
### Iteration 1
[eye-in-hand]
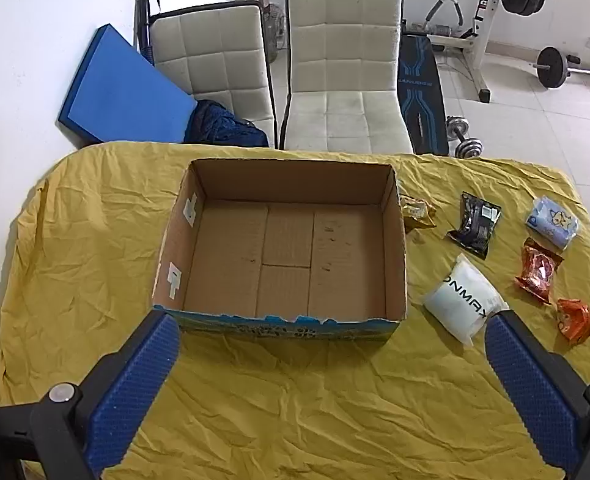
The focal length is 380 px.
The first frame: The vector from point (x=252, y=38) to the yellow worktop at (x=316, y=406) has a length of 1.007 m.
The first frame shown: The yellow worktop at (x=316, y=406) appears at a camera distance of 0.501 m.

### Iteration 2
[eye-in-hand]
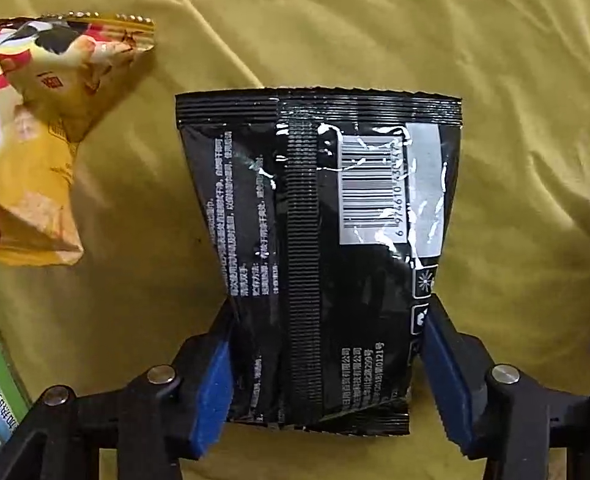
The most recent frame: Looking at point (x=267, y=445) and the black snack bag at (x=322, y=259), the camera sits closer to the black snack bag at (x=322, y=259).
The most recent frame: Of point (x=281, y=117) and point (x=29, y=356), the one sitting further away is point (x=29, y=356).
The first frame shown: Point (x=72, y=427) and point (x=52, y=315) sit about 0.640 m from each other.
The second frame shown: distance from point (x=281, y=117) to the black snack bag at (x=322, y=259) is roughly 0.034 m
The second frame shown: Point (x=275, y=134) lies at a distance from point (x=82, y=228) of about 0.076 m.
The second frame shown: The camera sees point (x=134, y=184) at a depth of 0.108 m.
